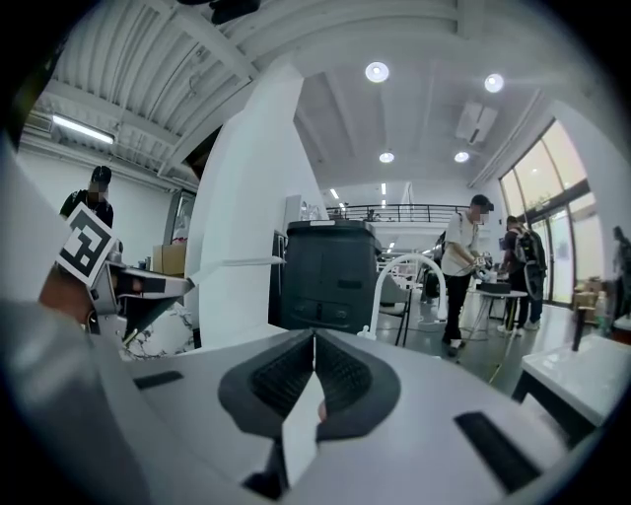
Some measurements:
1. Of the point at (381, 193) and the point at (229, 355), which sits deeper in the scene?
The point at (381, 193)
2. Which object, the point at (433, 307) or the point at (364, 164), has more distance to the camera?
The point at (364, 164)
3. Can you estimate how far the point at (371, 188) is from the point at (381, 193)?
0.46 m
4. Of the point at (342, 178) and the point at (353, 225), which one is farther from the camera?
The point at (342, 178)
